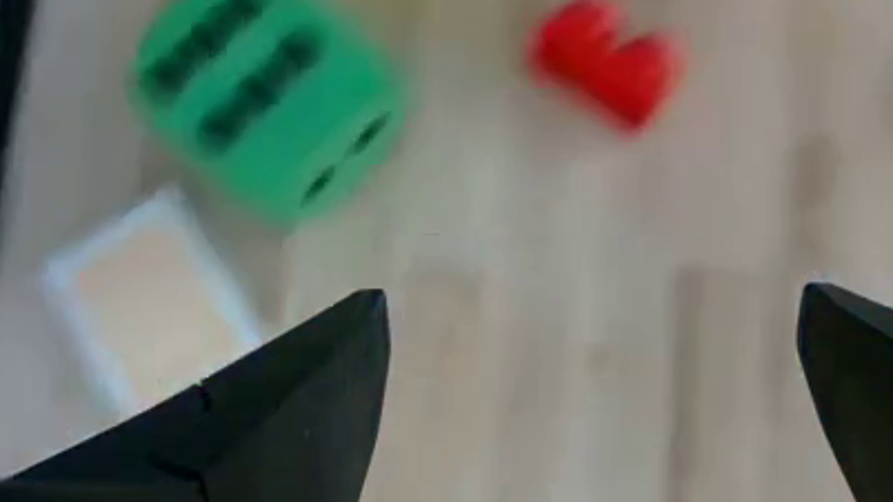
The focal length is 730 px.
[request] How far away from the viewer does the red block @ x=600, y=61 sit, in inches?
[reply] 12.2
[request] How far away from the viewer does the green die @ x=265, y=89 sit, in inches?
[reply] 10.3
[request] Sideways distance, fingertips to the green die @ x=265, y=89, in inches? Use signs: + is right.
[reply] -4.4
